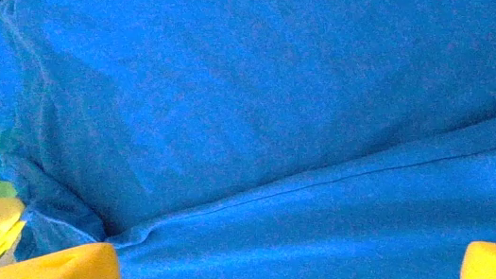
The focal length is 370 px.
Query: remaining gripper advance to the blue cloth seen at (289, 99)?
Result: The blue cloth seen at (289, 99): 13.7 cm.
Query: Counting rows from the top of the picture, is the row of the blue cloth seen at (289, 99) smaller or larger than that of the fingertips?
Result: The row number is smaller for the blue cloth seen at (289, 99).
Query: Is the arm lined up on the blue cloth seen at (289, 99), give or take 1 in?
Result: Yes.
